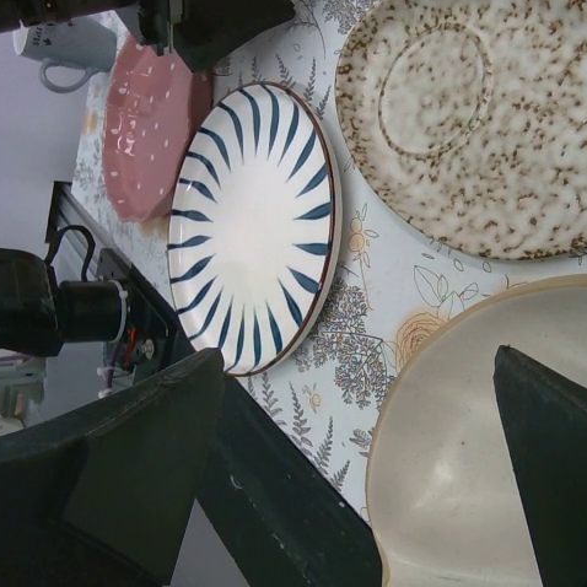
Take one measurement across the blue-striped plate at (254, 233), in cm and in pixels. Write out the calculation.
True span ≈ 19.6 cm
Opposite edges: (234, 374), (276, 84)
Span in the image = sqrt((276 - 234)^2 + (374 - 84)^2) = 293 px
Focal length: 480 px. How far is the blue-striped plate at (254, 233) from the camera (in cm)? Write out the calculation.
Distance = focal length * true span / span in the image = 480 * 19.6 / 293 = 32.1 cm
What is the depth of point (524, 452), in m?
0.121
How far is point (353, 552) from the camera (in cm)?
27.9
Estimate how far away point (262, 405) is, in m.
0.342
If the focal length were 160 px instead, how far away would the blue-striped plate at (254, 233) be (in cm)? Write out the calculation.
Distance = focal length * true span / span in the image = 160 * 19.6 / 293 = 10.7 cm
